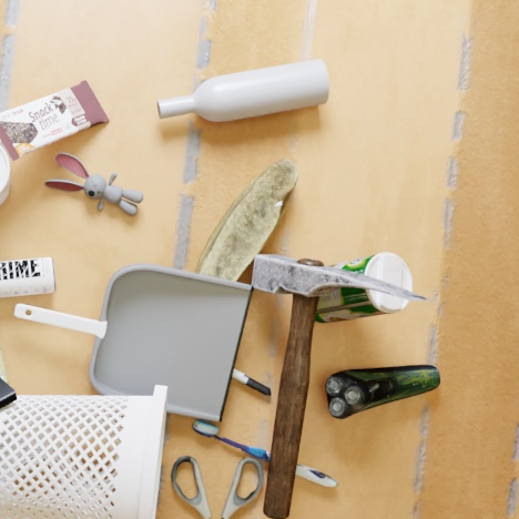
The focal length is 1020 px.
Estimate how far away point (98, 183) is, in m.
1.156
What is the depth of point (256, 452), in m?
1.186
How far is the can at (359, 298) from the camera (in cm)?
114.7
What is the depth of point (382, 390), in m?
1.161
